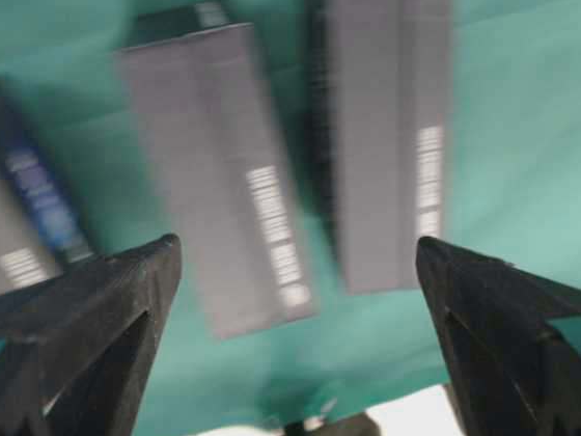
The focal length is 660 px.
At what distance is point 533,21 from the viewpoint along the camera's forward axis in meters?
0.367

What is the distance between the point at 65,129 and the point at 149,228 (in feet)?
0.240

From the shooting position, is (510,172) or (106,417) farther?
(510,172)

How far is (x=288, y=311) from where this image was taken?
0.319 m

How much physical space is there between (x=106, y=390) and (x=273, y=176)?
0.167 meters

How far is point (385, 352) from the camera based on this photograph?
450 mm

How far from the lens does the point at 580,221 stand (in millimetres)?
429

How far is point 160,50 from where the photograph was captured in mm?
261

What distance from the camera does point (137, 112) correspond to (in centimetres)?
26.9

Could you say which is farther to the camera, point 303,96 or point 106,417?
point 303,96

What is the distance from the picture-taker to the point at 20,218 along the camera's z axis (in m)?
0.286

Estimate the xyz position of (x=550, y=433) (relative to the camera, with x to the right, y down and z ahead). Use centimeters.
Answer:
(3.8, 3.2, 9.6)

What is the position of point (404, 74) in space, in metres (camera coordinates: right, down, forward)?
(0.048, -0.060, 0.278)

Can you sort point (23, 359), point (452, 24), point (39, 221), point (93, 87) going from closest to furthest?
1. point (23, 359)
2. point (452, 24)
3. point (39, 221)
4. point (93, 87)

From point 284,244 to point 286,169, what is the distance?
0.288 feet

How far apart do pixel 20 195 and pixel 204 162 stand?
8.6 cm

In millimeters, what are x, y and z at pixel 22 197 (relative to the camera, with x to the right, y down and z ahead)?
(-120, -9, 296)

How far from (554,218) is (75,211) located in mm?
295

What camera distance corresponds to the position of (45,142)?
1.166 feet

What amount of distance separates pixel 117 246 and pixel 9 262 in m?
0.105

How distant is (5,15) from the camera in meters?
0.326

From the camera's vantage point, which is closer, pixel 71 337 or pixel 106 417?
pixel 71 337

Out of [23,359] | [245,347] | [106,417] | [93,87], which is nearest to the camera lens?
[23,359]
